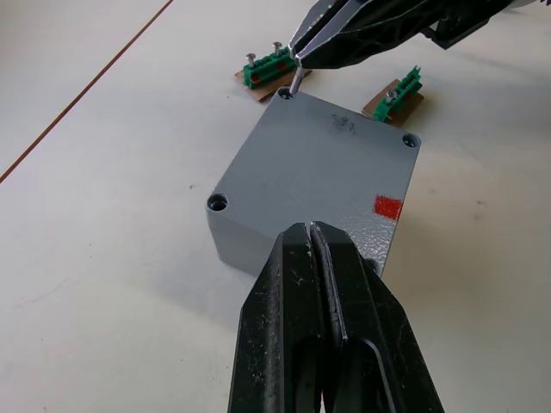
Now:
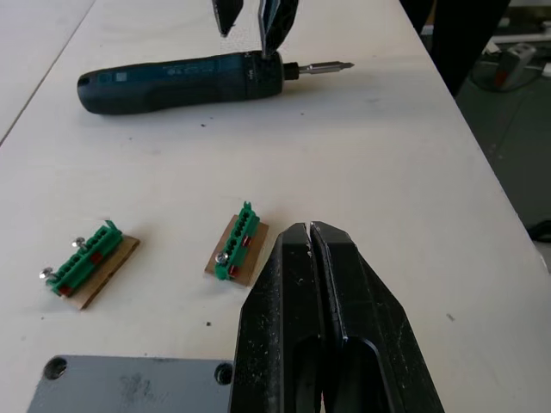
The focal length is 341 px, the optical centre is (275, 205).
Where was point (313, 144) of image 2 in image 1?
[480, 51]
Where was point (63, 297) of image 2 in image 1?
[248, 87]
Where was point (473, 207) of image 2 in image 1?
out of view
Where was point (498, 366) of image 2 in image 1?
out of view
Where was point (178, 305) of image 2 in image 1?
hidden
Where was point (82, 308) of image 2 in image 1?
[259, 100]
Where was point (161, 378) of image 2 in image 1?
[360, 127]
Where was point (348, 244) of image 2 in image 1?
on the gripper
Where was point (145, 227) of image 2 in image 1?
hidden
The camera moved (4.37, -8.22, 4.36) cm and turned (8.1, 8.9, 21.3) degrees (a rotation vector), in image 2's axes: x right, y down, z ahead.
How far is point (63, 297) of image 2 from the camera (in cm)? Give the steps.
In image 1: (248, 87)
Lens distortion: small
Without the rotation = (248, 87) rotated by (-8.1, -8.9, -21.3) degrees = (164, 162)
Parallax in y = 162 - 297 = -135 px
Pixels from centre = 162 - 205 = -43 px
Depth = (focal length × move down - pixels from centre × move ahead) / parallax = (341 × (-8.22) - (-43) × 4.36) / (-135) = (-2803.02 - (-187.48)) / (-135) = -2615.54 / (-135) = 19.4 cm
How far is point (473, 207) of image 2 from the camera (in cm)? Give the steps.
In image 1: out of view, so can't triangulate
Estimated depth ≈ 23.0 cm
